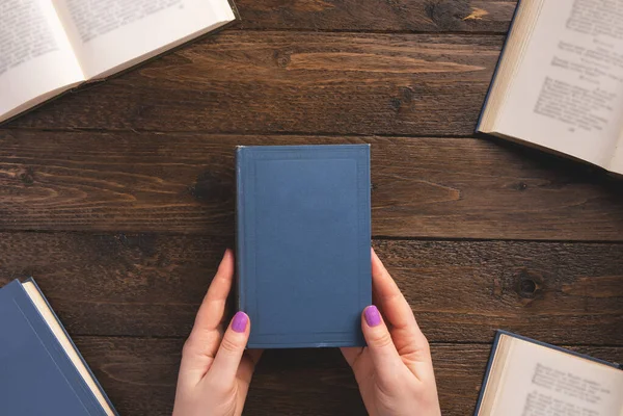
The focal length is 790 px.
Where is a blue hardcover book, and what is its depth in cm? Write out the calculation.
Position in the image: (304, 244)
Edge pixels: (302, 147), (304, 346)
Apparent size = √((304 − 302)² + (346 − 147)²) = 199 px
True size ≈ 17.3 cm
Depth = focal length × true size / apparent size = 790 × 17.3 / 199 = 68.7 cm
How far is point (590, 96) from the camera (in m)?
0.741
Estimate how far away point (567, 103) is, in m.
0.742
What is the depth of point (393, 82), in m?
0.753
